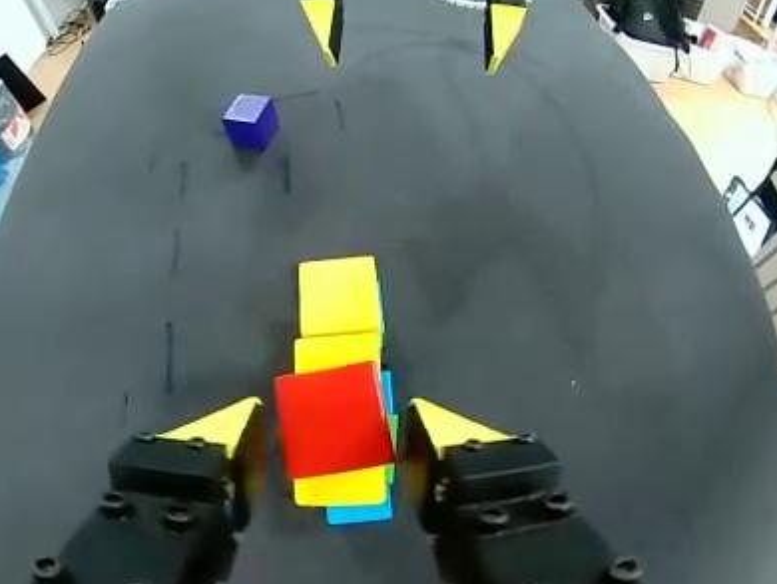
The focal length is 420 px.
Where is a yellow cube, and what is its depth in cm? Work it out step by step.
Position in the image: (339, 297)
Edges: (299, 295), (379, 295)
Apparent size = 379 − 299 = 80 px
Real size ≈ 3.1 cm
Distance = focal length × real size / apparent size = 420 × 3.1 / 80 = 16.3 cm
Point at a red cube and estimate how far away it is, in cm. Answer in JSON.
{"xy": [335, 431], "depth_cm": 10.6}
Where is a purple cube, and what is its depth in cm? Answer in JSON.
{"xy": [250, 118], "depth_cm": 30.0}
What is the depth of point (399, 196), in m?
0.29
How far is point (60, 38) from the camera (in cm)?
215.5
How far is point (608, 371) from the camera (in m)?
0.21
